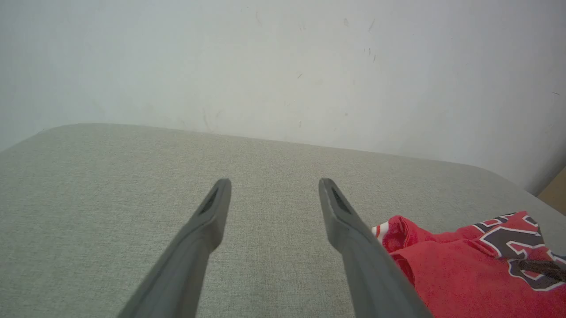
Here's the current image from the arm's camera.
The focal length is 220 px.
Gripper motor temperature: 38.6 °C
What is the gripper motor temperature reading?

The gripper motor temperature reads 38.6 °C.

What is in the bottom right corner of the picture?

A crumpled piece of red cloth

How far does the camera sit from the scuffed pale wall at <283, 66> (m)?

0.551

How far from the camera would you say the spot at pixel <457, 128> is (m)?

0.687

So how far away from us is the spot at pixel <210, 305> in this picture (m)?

0.170

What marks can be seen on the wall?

The wall has a few small scuffs and scratches on it.

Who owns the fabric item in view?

The photo can't show who owns it, so I can't tell.

